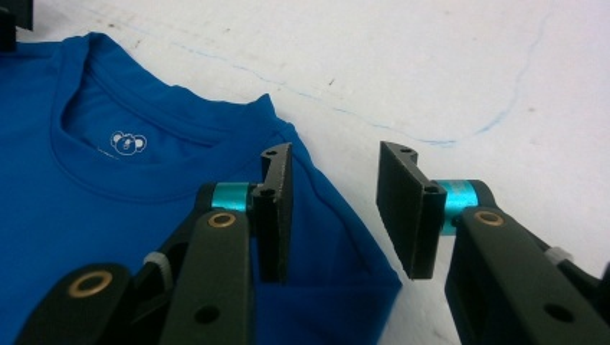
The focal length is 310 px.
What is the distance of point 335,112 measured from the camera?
5.61 inches

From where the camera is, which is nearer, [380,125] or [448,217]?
[448,217]

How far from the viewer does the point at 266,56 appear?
0.544ft

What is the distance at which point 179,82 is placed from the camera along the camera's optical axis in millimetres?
166

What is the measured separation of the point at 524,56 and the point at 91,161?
205 mm

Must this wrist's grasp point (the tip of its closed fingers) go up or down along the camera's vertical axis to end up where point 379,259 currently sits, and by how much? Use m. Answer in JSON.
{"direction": "down", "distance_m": 0.024}

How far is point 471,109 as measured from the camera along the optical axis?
0.438 ft

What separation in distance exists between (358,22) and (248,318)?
0.541 ft

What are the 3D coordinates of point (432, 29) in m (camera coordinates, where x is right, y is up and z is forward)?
(0.065, 0.073, 0.159)

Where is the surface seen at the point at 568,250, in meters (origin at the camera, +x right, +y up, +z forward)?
(0.088, -0.026, 0.103)

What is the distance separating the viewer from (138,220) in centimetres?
12.6

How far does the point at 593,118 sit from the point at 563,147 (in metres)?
0.020

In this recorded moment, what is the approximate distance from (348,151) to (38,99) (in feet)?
0.570

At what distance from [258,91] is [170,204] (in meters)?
0.068

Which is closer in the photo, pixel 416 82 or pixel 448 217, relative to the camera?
pixel 448 217

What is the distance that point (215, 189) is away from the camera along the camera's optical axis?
0.266 ft

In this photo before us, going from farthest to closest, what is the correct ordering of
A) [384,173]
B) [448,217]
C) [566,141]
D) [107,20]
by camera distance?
[107,20] > [566,141] > [384,173] > [448,217]

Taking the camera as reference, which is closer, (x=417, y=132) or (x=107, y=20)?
(x=417, y=132)

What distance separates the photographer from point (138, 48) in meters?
0.185

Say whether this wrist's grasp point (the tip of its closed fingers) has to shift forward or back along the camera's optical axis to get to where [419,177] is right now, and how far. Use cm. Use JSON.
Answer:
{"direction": "back", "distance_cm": 3.4}

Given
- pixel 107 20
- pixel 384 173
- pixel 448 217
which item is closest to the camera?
pixel 448 217

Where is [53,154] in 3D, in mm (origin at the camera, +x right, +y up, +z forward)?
(-121, 8, 150)

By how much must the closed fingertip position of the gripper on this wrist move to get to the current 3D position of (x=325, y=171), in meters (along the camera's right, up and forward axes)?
(0.000, 0.007, 0.017)

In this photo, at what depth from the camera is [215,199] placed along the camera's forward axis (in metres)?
0.078

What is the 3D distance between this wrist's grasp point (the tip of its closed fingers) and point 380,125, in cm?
4.3

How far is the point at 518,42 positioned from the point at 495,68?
21mm

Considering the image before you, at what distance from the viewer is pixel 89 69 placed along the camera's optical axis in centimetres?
17.3
